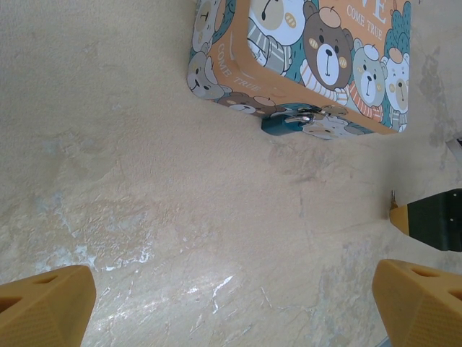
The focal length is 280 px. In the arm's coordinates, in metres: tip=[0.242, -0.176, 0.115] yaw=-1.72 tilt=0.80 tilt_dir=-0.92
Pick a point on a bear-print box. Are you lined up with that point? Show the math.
Bear-print box: at (317, 50)
Going straight down, the gripper lands at: (136, 239)
Gap right in the picture ≈ 0.085 m
Gap up in the picture ≈ 0.116 m
Picture right, in the arm's axes = (cos(yaw), sin(yaw)) = (cos(-1.72), sin(-1.72)) = (-0.149, -0.989)
Picture up, in the arm's axes = (-sin(yaw), cos(yaw)) = (0.989, -0.149)
Move = gap right * picture right + gap up * picture up = 0.085 * (-0.149, -0.989) + 0.116 * (0.989, -0.149) = (0.102, -0.101) m
New position = tip + move = (0.242, -0.176) + (0.102, -0.101) = (0.344, -0.277) m
Length of the move = sqrt(0.102^2 + (-0.101)^2) = 0.144 m
Lined up (within 0.02 m)? 0.144 >= 0.02, so no
